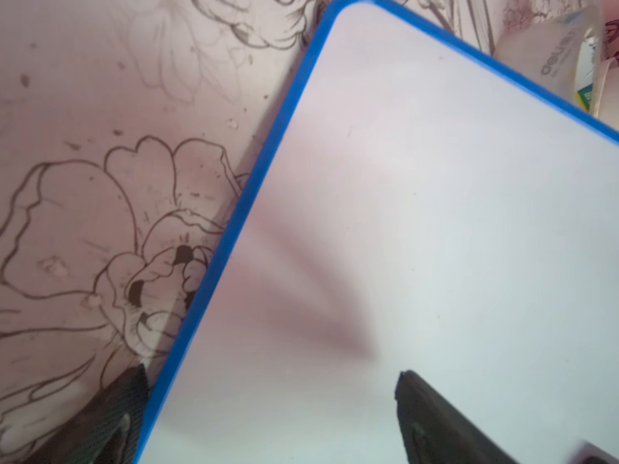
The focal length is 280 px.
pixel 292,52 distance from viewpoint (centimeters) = 11
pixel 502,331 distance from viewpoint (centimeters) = 14
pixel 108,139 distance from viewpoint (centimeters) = 8
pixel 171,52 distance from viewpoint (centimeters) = 8
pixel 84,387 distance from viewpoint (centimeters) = 8
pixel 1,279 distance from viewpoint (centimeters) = 6
